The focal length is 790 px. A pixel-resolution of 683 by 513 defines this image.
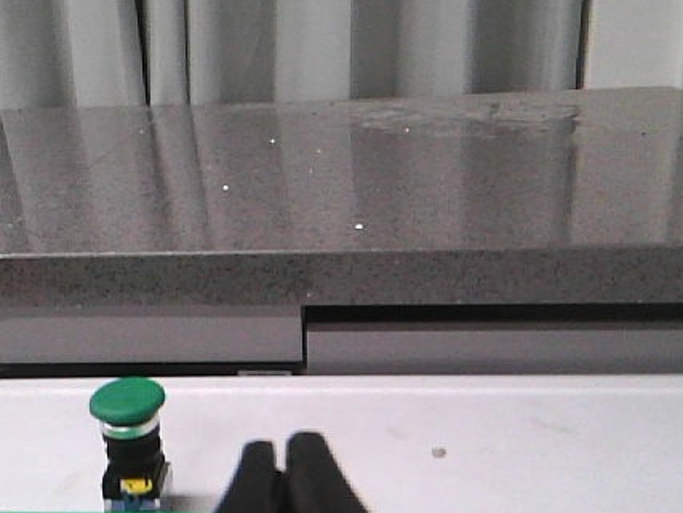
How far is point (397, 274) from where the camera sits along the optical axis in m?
0.526

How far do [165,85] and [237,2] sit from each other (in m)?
0.139

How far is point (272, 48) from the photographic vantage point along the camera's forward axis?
0.993 m

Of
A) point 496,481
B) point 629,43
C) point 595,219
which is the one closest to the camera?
point 496,481

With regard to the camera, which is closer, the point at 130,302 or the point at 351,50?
the point at 130,302

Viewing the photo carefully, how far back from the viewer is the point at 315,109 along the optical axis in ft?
3.241

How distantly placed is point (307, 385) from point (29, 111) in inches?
26.48

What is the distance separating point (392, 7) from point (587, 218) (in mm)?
515

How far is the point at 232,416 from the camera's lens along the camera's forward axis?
0.513 meters

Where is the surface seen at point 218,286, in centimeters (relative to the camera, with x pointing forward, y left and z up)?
(53.0, 8.4, -2.1)

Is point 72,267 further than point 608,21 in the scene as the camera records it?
No

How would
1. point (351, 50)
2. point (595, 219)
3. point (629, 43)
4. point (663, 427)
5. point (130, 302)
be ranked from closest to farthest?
point (663, 427) → point (130, 302) → point (595, 219) → point (351, 50) → point (629, 43)

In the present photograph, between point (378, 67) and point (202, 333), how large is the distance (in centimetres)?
55.7

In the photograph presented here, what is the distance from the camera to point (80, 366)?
57.1 cm

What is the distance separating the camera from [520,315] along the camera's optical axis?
0.557 m

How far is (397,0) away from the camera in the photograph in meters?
0.991

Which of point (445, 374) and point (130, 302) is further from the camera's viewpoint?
point (445, 374)

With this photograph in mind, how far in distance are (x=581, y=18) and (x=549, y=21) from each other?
0.045m

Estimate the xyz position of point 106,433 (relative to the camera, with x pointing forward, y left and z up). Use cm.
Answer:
(38.4, 11.7, -8.9)

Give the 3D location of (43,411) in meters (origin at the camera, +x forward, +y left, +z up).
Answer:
(0.521, 0.202, -0.106)

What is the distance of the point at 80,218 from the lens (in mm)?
599

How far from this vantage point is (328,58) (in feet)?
3.203

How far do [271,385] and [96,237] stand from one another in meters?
0.165
